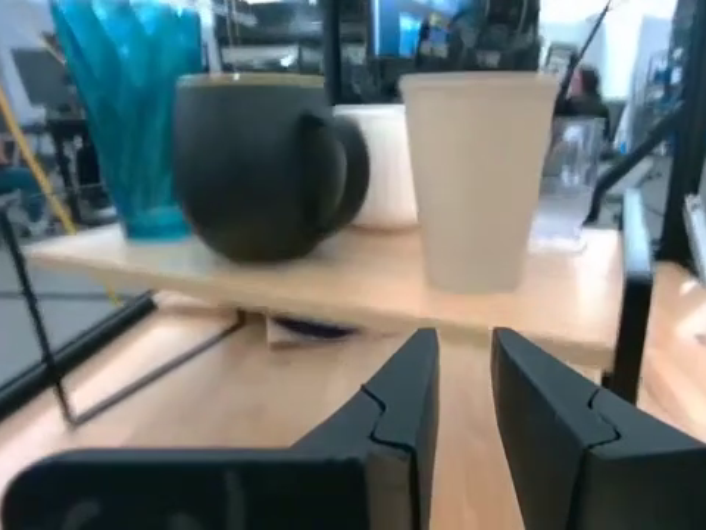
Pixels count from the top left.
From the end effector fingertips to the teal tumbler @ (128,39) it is 32.7 centimeters.
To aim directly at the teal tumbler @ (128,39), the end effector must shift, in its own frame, up.
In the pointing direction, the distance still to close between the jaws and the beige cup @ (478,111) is 12.8 centimeters.
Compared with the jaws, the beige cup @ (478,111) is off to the right.
